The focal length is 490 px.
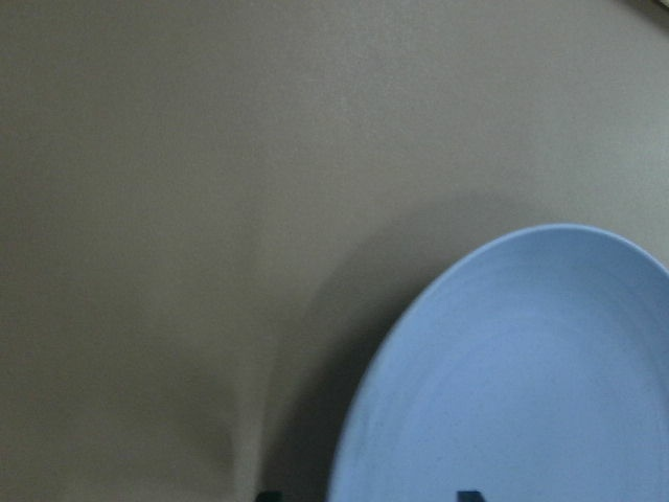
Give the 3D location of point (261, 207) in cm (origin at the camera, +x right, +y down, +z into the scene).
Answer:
(-2.7, -1.7, 18.1)

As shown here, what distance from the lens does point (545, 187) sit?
0.243 metres

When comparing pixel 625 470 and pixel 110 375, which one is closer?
pixel 110 375

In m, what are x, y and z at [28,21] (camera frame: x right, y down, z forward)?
(-0.096, -0.073, 0.151)

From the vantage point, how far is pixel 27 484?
0.144 metres

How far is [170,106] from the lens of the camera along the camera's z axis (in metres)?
0.168

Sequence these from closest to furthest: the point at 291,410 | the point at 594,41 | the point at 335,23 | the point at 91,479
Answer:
the point at 91,479, the point at 291,410, the point at 335,23, the point at 594,41

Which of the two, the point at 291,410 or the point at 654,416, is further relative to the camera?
the point at 654,416

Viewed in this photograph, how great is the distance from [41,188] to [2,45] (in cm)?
4.5

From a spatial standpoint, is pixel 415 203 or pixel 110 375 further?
pixel 415 203

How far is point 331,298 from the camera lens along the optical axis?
18.9cm

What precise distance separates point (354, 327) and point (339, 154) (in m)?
0.070

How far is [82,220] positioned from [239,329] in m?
0.063

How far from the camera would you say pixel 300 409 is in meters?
0.180

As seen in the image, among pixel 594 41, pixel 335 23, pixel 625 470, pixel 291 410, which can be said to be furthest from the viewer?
pixel 594 41

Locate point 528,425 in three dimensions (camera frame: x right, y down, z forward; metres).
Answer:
(0.086, 0.077, 0.216)

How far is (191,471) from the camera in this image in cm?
16.3

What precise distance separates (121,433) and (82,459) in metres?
0.013

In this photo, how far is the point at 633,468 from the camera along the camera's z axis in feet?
0.792

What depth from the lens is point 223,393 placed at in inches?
6.68

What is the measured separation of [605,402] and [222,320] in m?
0.190

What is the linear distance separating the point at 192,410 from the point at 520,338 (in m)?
0.140

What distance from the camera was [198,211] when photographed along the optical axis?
17.1 centimetres
